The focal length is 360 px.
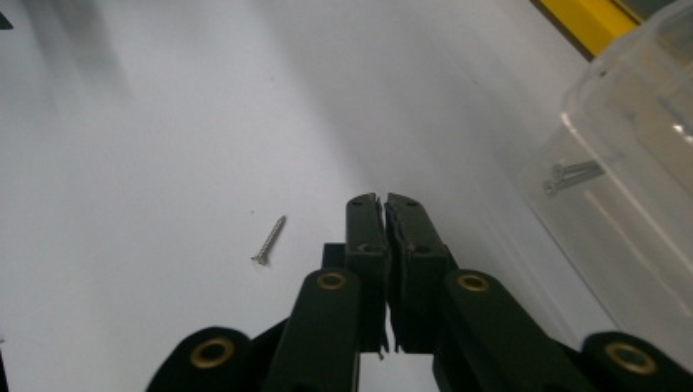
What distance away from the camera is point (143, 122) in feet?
0.633

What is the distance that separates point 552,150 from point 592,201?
2.8cm

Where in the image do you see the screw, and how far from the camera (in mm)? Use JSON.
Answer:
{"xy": [270, 241], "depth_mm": 165}

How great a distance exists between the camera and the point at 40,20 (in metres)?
0.222

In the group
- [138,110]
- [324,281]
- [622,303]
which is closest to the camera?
[324,281]

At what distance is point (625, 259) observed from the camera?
0.487 ft

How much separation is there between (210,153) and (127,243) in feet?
0.193

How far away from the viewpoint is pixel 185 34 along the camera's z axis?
0.207m

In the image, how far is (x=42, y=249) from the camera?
17.8cm

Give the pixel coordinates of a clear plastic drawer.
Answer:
[634,155]

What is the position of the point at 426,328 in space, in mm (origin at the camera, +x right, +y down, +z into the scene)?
(17, 28, 76)

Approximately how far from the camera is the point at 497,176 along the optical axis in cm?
16.4

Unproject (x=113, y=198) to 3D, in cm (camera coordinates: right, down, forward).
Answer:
(-11.8, 0.1, 18.2)

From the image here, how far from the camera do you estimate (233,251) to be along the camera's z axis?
16.7cm

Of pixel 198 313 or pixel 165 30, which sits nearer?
pixel 198 313

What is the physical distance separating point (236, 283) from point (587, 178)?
0.163m

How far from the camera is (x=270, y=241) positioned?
6.50 inches

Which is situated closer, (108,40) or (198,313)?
(198,313)

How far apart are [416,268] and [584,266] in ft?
0.374
